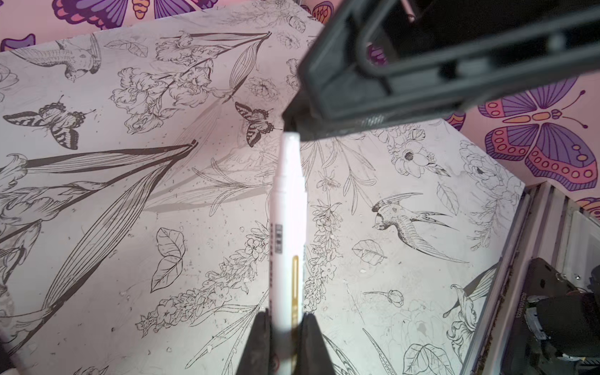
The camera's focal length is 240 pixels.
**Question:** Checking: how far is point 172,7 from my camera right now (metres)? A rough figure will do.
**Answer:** about 0.47 m

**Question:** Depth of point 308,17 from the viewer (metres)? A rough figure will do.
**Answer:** about 0.61 m

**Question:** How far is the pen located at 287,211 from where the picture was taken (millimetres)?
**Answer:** about 82 mm

